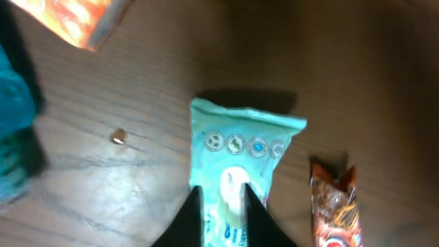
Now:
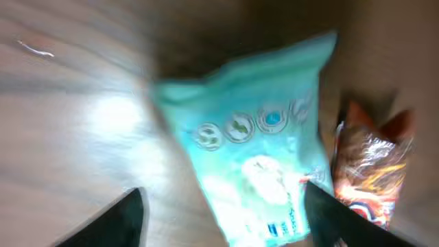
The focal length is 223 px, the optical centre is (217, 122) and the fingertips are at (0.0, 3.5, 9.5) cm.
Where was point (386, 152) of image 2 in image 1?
[340, 197]
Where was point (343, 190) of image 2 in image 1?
[321, 227]
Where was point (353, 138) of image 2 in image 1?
[319, 188]
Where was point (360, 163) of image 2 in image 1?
[326, 206]
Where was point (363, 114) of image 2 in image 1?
[322, 171]
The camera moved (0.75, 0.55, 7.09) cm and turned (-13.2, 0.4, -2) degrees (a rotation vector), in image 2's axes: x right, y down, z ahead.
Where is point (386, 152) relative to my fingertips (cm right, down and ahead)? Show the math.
Same point in image 1: (340, 197)
Lens distortion: small
Corrected for the turn = (340, 197) rotated by (13.2, -0.4, 2) degrees = (330, 147)
Parallax in x = 330 − 386 = -56 px
Pixels from centre = 330 − 217 = 113 px
Depth = (focal length × move right − pixels from centre × move ahead) / parallax = (223 × 0.75 − 113 × 7.09) / (-56) = (167.25 − 801.17) / (-56) = -633.92 / (-56) = 11.3 cm
Right of the camera = (x − centre x) × depth / focal length = (386 − 217) × 11.3 / 223 = 8.6 cm
Down from the camera = (y − centre y) × depth / focal length = (152 − 122) × 11.3 / 223 = 1.5 cm
Offset = (right, down, depth) − fingertips = (8.6, 1.5, 11.3) − (0.0, 3.5, 9.5) = (8.6, -2.0, 1.8) cm
Between the fingers? no
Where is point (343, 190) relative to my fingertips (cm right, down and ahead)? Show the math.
Same point in image 1: (321, 227)
Lens distortion: small
Corrected for the turn = (321, 227) rotated by (13.2, -0.4, 2) degrees = (309, 172)
Parallax in x = 309 − 343 = -34 px
Pixels from centre = 309 − 217 = 92 px
Depth = (focal length × move right − pixels from centre × move ahead) / parallax = (223 × 0.75 − 92 × 7.09) / (-34) = (167.25 − 652.28) / (-34) = -485.03 / (-34) = 14.3 cm
Right of the camera = (x − centre x) × depth / focal length = (343 − 217) × 14.3 / 223 = 8.1 cm
Down from the camera = (y − centre y) × depth / focal length = (190 − 122) × 14.3 / 223 = 4.4 cm
Offset = (right, down, depth) − fingertips = (8.1, 4.4, 14.3) − (0.0, 3.5, 9.5) = (8.1, 0.9, 4.8) cm
Between the fingers? no
